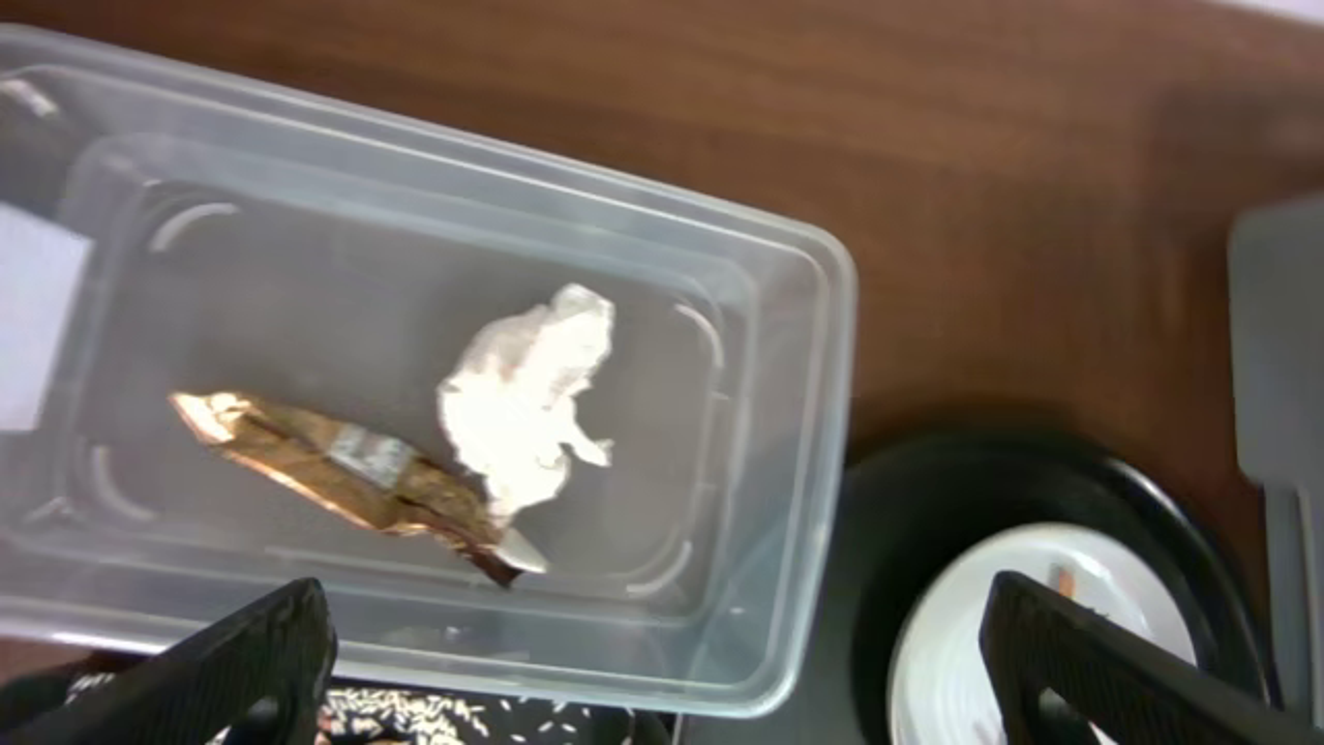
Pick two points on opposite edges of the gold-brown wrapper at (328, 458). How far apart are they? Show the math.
True span ≈ 13.5 cm
Endpoints: (204, 396), (500, 544)
Span in pixels = √((500 − 204)² + (544 − 396)²) = 331 px
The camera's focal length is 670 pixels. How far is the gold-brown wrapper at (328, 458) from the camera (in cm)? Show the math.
Depth = focal length × true span ÷ span in pixels = 670 × 13.5 ÷ 331 = 27.3 cm
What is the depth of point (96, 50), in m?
0.226
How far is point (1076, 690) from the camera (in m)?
0.076
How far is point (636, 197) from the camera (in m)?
0.261
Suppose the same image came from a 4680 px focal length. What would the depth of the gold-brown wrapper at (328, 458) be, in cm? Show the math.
Depth = focal length × true span ÷ span in pixels = 4680 × 13.5 ÷ 331 = 190.9 cm
